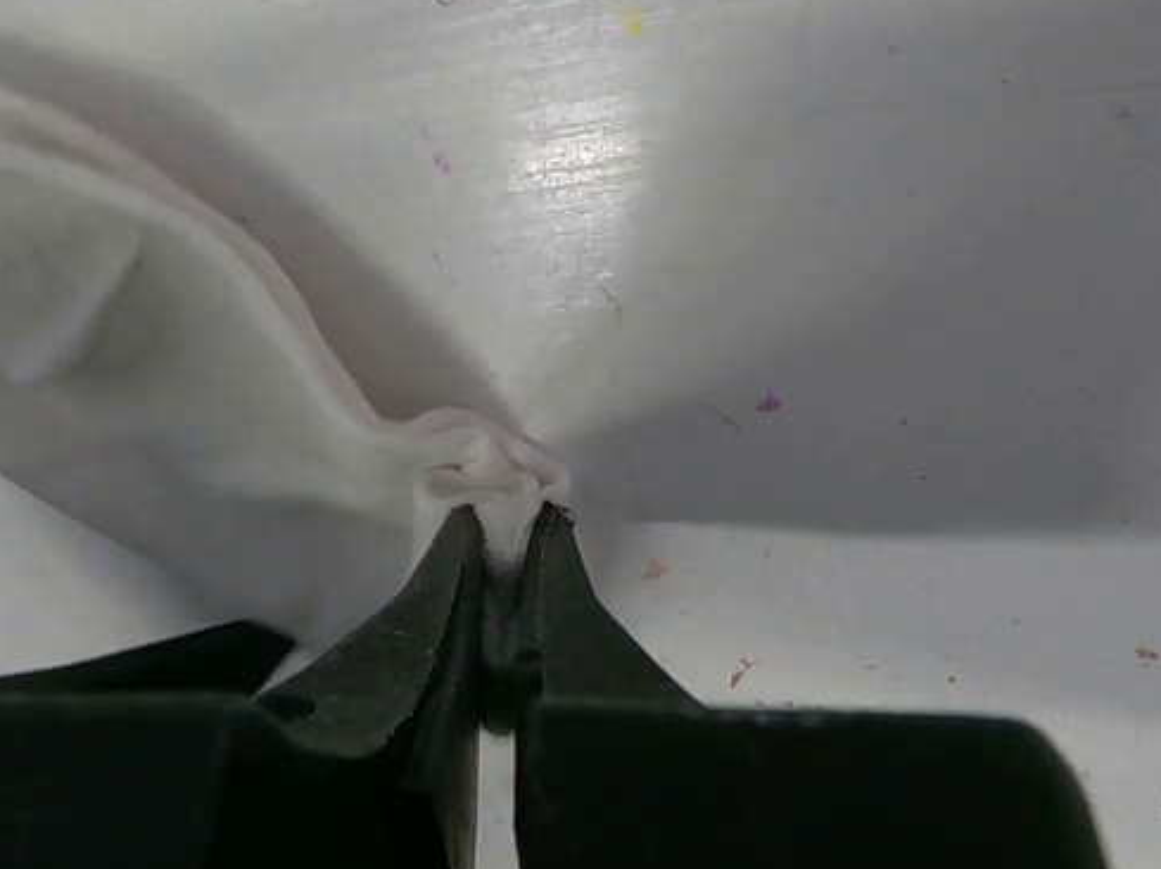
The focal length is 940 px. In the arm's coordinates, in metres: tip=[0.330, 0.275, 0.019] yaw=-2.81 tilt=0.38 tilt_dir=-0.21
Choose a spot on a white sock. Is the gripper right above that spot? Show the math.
White sock: pixel (48, 305)
Where the gripper would land: (533, 497)
Offset right in the image ≈ -0.085 m
Offset up in the image ≈ 0.025 m
Image right, in the arm's axes = (cos(yaw), sin(yaw)) = (cos(-2.81), sin(-2.81)) = (-0.946, -0.326)
Image up, in the arm's axes = (-sin(yaw), cos(yaw)) = (0.326, -0.946)
Move = offset right × image right + offset up × image up = -0.085 × (-0.946, -0.326) + 0.025 × (0.326, -0.946) = (0.089, 0.004) m
New position = tip + move = (0.330, 0.275) + (0.089, 0.004) = (0.419, 0.279) m
Length of the move = √(0.089² + 0.004²) = 0.089 m
Lined up (within 0.02 m)? 0.089 ≥ 0.02, so no
